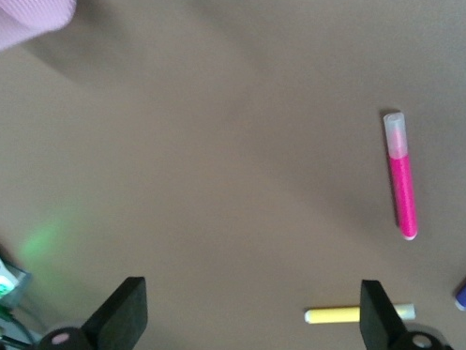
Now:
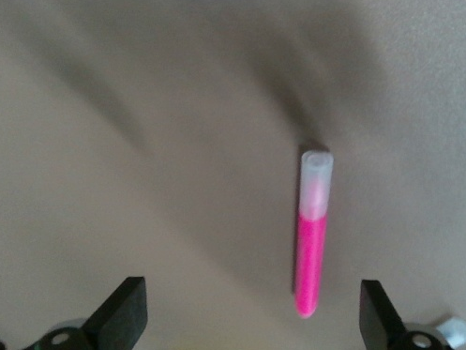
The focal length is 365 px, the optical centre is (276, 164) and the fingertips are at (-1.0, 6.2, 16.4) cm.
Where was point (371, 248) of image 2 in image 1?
[445, 171]
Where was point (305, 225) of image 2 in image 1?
[394, 162]
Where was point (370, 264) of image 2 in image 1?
[448, 184]
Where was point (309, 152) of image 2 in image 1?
[388, 114]
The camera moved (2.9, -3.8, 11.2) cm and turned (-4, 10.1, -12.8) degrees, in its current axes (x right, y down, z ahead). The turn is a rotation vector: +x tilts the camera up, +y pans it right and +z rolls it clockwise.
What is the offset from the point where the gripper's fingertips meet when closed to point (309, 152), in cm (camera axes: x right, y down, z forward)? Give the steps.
Match in image 1: (388, 114)
Lens distortion: small
Without the rotation = (388, 114) rotated by (4, -10.1, 12.8) degrees = (332, 109)
Shift in y = 109 - 152 = -43 px
Pixels from centre = 109 - 164 = -55 px
Depth = (focal length * move down - pixels from centre * move ahead) / shift = (365 * (-3.8) - (-55) * 11.2) / (-43) = (-1387 - (-616)) / (-43) = -771 / (-43) = 17.9 cm
Right of the camera = (x - centre x) * depth / focal length = (309 - 276) * 17.9 / 365 = 1.6 cm
Down from the camera = (y - centre y) * depth / focal length = (152 - 164) * 17.9 / 365 = -0.6 cm
From the fingertips = (right, down, depth) - fingertips = (1.6, -0.6, 17.9) - (-1.0, 6.2, 16.4) = (2.6, -6.8, 1.5) cm
If I closed now, would that point be between the fingertips? no
